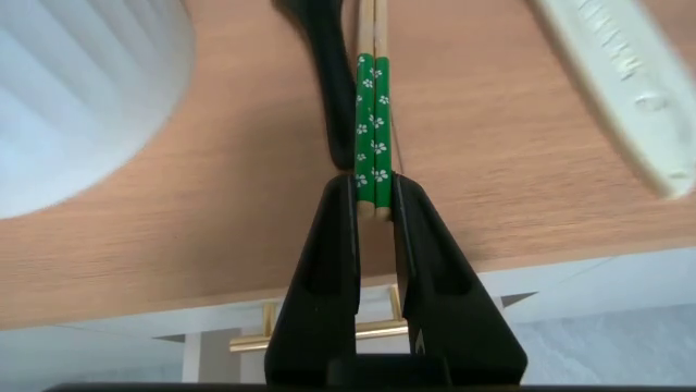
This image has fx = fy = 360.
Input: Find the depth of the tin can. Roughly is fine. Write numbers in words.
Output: Not in this picture.
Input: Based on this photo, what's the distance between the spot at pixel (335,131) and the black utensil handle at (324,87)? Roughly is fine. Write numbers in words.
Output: Two centimetres.
